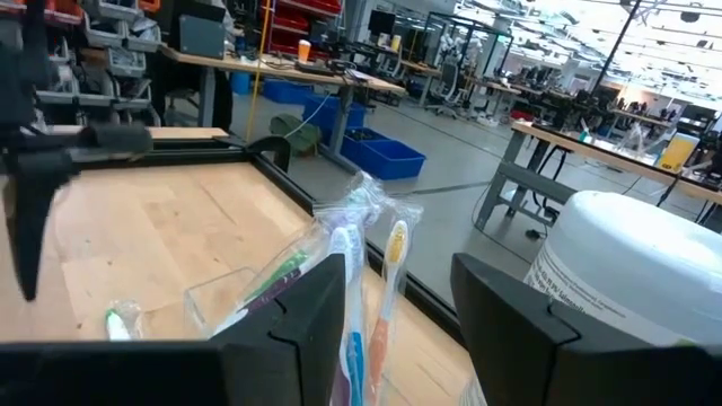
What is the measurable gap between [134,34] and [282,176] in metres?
1.66

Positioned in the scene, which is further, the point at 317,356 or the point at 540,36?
the point at 540,36

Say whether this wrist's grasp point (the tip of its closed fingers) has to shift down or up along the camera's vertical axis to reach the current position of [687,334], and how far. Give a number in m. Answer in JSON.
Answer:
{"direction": "down", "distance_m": 0.040}

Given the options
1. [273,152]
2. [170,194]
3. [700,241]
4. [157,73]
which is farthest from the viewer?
[157,73]

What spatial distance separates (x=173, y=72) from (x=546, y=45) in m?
4.77

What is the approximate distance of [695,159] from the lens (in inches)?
77.51

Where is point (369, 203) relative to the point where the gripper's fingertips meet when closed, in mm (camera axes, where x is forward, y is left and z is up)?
(120, 6, 19)

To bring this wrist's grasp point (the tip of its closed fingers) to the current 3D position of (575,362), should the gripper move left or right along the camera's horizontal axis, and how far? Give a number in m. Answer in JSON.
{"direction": "right", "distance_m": 0.021}

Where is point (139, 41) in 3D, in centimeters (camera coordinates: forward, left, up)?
(173.7, 107.9, 78.9)

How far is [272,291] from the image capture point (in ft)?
0.85

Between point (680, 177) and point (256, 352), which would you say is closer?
point (256, 352)

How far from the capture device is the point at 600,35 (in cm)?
452.4

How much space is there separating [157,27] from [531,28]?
484.1 centimetres

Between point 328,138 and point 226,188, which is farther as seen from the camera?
point 328,138

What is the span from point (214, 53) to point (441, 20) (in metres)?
4.21

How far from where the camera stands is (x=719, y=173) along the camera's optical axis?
1936 millimetres

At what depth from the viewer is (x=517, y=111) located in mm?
5493

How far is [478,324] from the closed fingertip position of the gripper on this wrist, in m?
0.03

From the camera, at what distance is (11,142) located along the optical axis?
0.20 meters

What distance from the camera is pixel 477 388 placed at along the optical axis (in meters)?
0.25

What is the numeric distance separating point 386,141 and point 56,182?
3.17 meters

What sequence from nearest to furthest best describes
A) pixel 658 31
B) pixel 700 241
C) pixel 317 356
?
1. pixel 317 356
2. pixel 700 241
3. pixel 658 31

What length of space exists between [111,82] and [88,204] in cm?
172.2

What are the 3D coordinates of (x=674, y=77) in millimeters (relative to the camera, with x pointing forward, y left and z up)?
(3773, -3269, 1335)

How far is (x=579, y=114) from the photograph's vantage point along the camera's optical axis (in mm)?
2499

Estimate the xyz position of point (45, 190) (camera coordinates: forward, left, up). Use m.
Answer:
(0.203, 0.179, 0.008)

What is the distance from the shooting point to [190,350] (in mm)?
34
